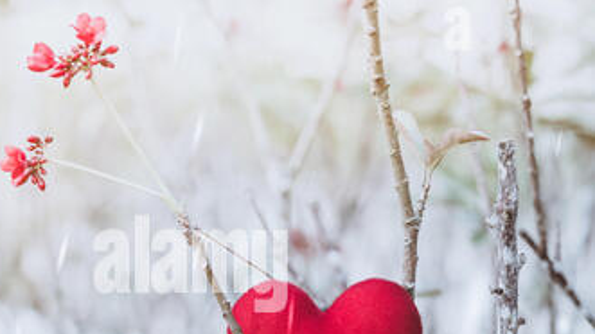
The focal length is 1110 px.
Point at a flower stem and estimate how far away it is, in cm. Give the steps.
Location: (139, 149)
Opposite edges: (90, 79), (180, 212)
Apparent size = √((180 − 90)² + (212 − 79)²) = 161 px
True size ≈ 7.0 cm
Distance = focal length × true size ÷ apparent size = 1110 × 7.0 ÷ 161 = 48.3 cm
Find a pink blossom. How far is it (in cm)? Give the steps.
Location: (27, 164)
Opposite edges: (13, 184), (47, 137)
Apparent size = √((47 − 13)² + (184 − 137)²) = 58 px
True size ≈ 2.7 cm
Distance = focal length × true size ÷ apparent size = 1110 × 2.7 ÷ 58 = 51.7 cm
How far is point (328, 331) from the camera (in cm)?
50.9
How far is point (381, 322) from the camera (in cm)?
49.8
